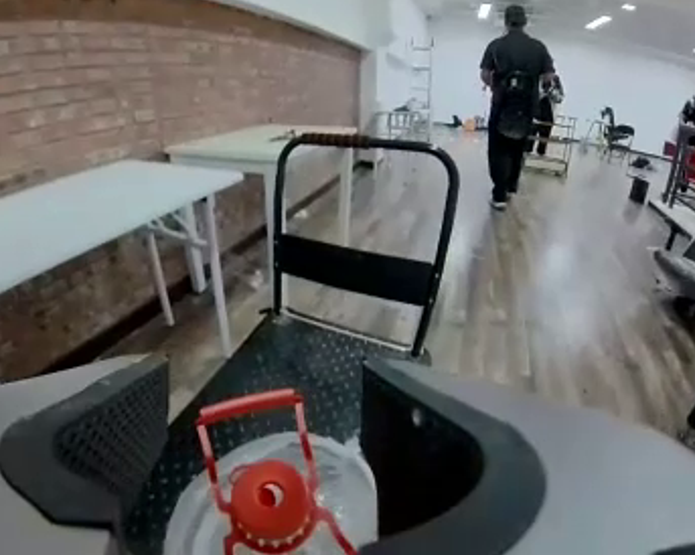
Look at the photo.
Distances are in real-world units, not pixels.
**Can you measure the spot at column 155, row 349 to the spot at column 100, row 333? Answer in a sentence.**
From the spot at column 155, row 349 to the spot at column 100, row 333 it is 0.24 meters.

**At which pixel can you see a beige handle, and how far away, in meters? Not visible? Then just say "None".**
None

